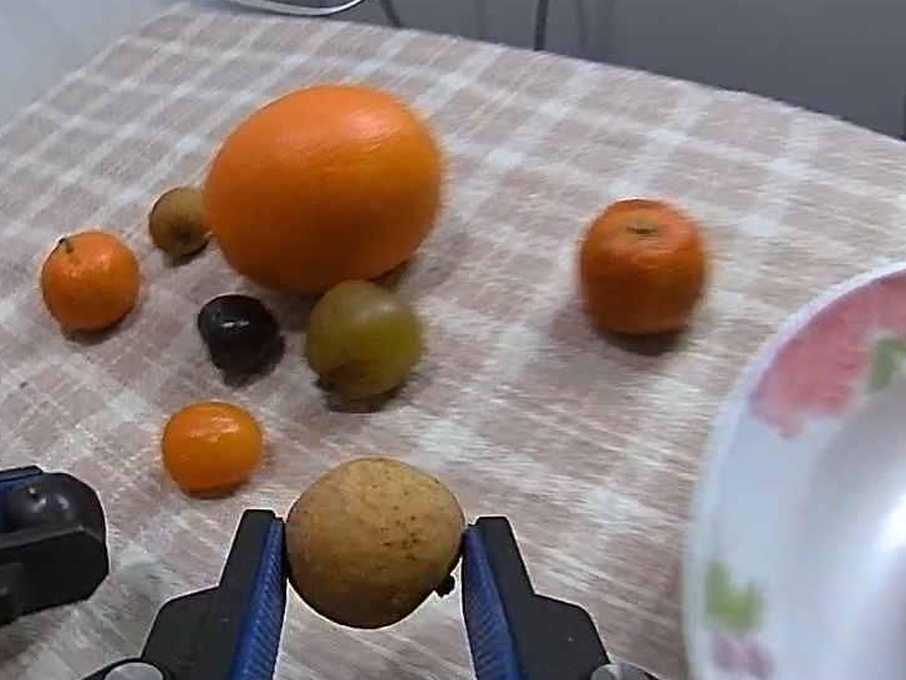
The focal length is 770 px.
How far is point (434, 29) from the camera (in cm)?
55.6
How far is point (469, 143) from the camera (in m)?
0.289
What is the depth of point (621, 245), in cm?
19.6
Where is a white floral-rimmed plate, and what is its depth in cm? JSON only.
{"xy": [860, 369], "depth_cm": 15.8}
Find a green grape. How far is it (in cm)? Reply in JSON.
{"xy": [362, 335], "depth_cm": 20.6}
